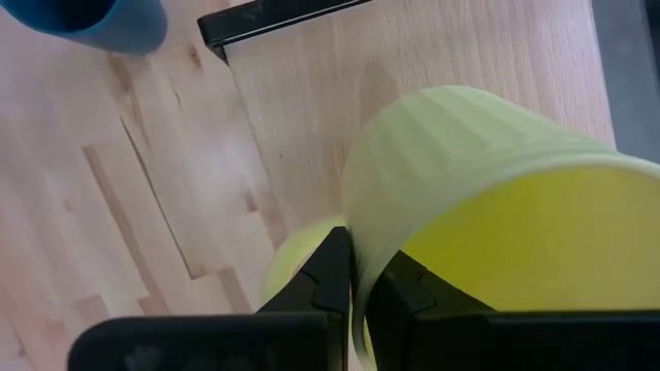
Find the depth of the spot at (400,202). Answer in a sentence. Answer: Its depth is about 0.086 meters.
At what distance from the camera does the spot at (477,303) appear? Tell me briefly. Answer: Estimated at 0.064 meters.
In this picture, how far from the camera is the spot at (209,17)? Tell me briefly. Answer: Maybe 0.137 meters.
